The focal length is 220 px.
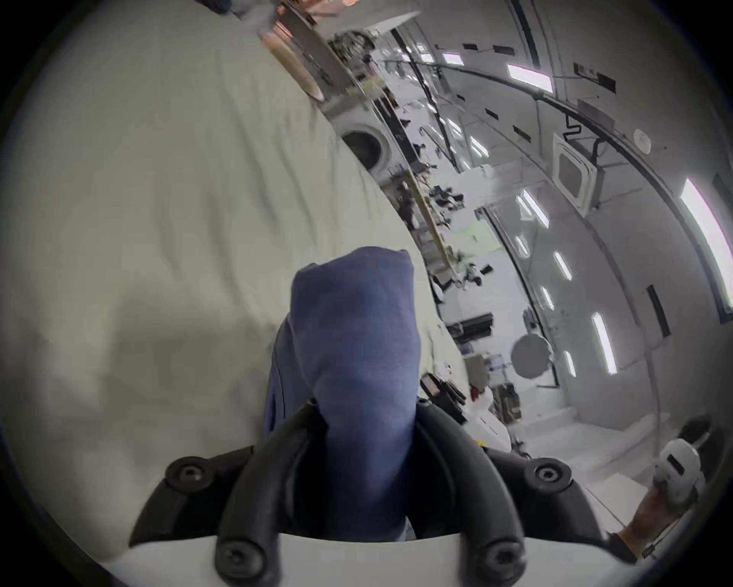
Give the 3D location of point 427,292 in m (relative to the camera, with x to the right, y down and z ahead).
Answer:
(0.341, -0.009, 1.185)

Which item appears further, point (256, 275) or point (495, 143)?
point (495, 143)

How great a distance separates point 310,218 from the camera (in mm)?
364

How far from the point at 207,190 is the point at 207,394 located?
0.209 metres

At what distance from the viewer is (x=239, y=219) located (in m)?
0.220

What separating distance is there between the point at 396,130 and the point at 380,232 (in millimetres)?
1003

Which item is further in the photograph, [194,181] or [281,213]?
[281,213]

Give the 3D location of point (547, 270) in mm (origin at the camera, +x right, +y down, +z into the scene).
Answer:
(5958, -783, 5530)

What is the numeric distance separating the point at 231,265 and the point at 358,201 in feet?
1.671

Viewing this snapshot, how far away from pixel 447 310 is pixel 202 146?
5723 mm

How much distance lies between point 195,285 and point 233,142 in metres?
0.222

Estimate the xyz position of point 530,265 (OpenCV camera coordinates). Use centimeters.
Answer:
(555.4, -96.0, 597.9)

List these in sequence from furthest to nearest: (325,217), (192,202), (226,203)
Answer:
(325,217), (226,203), (192,202)

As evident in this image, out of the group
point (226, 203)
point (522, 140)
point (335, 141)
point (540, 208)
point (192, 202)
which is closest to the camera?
point (192, 202)

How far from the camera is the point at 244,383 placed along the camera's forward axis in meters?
0.175

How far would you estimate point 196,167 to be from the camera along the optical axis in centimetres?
16.8

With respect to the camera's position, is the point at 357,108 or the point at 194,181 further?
the point at 357,108

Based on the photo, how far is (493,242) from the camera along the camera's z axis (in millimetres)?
4805

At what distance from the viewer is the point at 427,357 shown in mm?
747

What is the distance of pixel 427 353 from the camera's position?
2.538 feet

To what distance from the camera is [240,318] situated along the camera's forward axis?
19.6cm

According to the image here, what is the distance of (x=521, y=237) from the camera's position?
20.503ft

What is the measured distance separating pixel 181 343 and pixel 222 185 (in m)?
0.186
